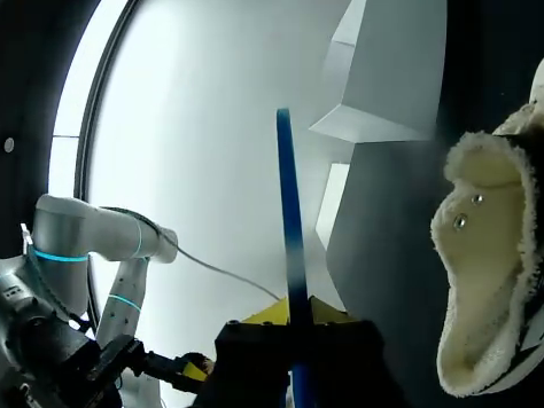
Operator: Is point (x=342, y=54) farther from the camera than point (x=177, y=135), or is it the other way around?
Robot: point (x=177, y=135)
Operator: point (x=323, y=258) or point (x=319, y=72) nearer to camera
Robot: point (x=319, y=72)
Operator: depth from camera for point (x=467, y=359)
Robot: approximately 0.10 m
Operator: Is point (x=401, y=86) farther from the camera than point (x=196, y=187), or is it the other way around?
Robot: point (x=196, y=187)
